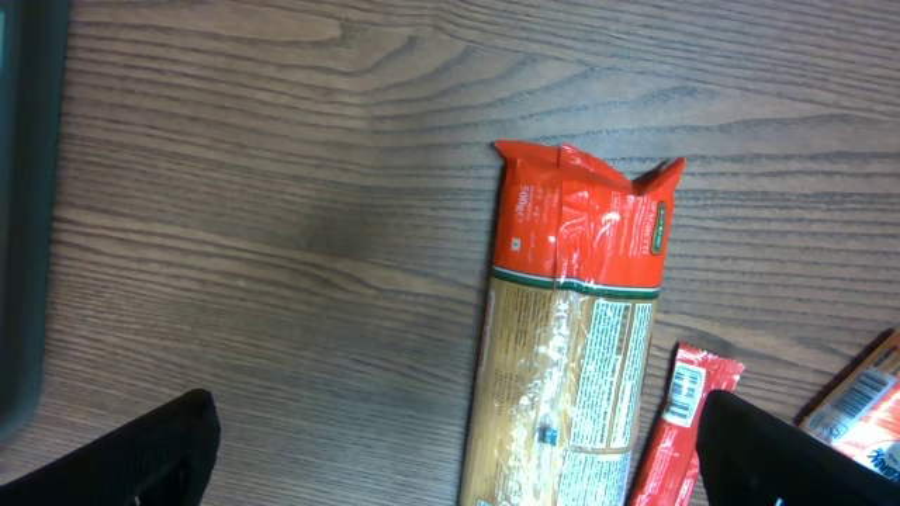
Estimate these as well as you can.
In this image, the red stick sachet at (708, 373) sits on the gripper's right.
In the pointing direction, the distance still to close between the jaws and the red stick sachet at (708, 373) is 12 centimeters.
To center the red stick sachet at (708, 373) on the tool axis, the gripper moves 14 centimeters right and 9 centimeters down.
